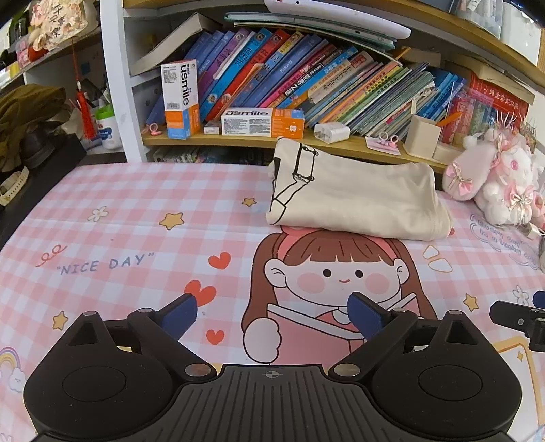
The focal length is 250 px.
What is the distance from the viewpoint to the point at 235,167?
0.424m

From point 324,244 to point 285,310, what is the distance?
10.2 cm

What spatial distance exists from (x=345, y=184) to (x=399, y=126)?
0.764 ft

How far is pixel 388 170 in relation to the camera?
0.374m

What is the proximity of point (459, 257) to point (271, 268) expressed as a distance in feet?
0.871

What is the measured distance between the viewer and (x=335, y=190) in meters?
0.309

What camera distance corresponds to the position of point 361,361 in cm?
6.4

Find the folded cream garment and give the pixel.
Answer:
[354,201]

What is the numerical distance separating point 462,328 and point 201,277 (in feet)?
0.789

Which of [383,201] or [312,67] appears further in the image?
[312,67]

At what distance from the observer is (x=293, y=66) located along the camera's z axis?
37.7 cm

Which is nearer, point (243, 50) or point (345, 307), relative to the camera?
point (345, 307)

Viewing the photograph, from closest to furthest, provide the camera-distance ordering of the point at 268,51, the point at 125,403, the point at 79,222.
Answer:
the point at 125,403 → the point at 79,222 → the point at 268,51

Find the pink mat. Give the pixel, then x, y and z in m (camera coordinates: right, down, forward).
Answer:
(119, 238), at (-0.205, 0.005, 0.297)

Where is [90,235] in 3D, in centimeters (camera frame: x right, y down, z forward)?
(-26.5, 0.1, 29.9)

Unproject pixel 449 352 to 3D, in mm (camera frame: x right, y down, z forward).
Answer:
(53, 36, 58)

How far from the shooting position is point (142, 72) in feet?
1.185

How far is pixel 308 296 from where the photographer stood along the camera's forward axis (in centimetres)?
25.0

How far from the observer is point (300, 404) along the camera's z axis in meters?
0.048
